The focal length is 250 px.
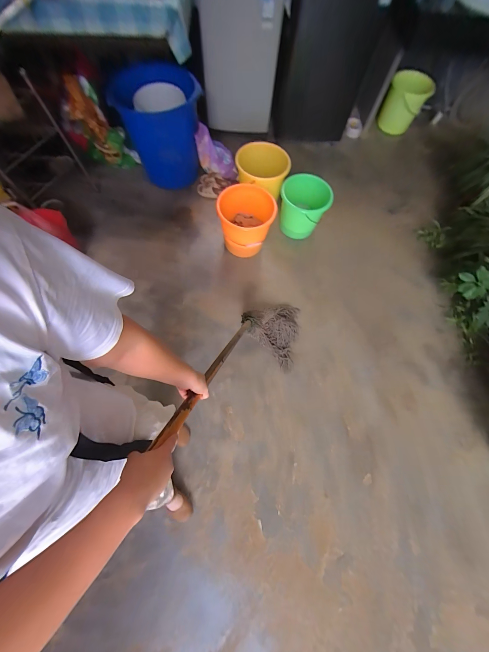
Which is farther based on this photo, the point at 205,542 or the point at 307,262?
the point at 307,262

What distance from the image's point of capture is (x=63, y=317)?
237 mm

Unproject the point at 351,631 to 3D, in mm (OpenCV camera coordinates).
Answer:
(424, 1217, 1013)

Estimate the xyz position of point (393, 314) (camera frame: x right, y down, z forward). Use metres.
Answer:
(0.901, -0.070, 1.542)

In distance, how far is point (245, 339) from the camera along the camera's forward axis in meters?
1.384

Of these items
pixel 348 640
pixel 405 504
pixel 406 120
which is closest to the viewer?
pixel 348 640

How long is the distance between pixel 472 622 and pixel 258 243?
192.8cm

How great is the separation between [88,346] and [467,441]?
68.26 inches

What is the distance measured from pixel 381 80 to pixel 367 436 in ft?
8.157

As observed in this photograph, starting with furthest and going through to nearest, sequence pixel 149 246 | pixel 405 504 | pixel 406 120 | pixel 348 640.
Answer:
pixel 406 120 > pixel 149 246 > pixel 405 504 > pixel 348 640

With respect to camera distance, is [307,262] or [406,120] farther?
[406,120]

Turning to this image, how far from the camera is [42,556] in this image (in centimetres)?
27.5

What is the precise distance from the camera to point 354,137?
6.683 feet

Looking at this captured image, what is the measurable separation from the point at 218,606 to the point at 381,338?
147.9cm

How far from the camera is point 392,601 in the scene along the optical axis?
3.480 feet

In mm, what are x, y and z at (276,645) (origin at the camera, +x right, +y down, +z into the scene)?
(127, 1246, 993)

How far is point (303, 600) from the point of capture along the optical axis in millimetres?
1040

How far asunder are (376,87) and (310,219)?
1.436 meters

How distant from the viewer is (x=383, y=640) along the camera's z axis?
101.0 cm

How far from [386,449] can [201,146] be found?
2060 mm

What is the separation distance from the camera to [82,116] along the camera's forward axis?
1.542 metres

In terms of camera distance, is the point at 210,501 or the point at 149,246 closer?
the point at 210,501

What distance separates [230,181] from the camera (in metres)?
1.697
